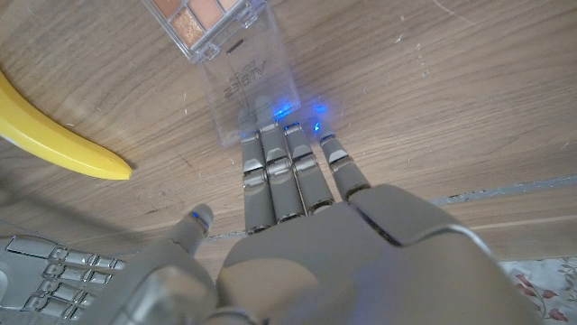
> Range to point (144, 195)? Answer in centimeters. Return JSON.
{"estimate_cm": 32.8}
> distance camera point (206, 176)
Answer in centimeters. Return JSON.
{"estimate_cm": 28.0}
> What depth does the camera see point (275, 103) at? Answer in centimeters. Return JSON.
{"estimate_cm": 17.5}
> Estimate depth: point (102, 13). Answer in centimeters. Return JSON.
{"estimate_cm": 14.9}
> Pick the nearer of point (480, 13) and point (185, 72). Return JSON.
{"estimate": "point (480, 13)"}
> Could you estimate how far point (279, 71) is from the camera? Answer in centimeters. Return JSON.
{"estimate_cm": 16.9}
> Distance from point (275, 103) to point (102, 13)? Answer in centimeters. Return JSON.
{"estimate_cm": 14.0}
